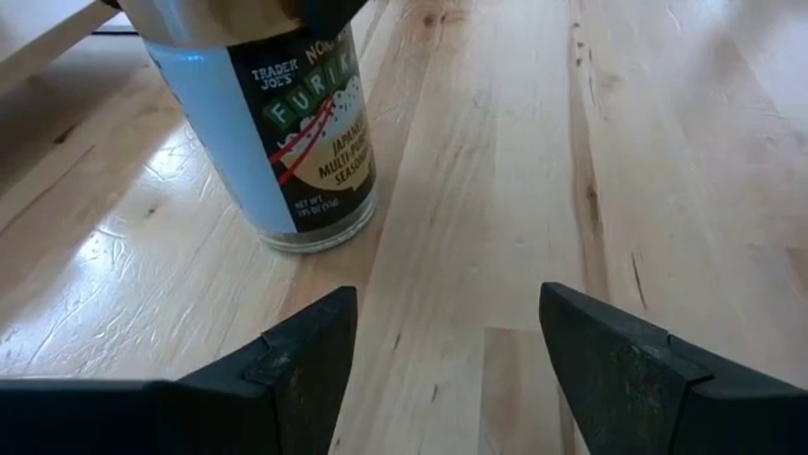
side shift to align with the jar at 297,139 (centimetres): left 4.4
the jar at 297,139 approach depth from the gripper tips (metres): 0.033
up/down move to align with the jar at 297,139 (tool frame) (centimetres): up 3.9
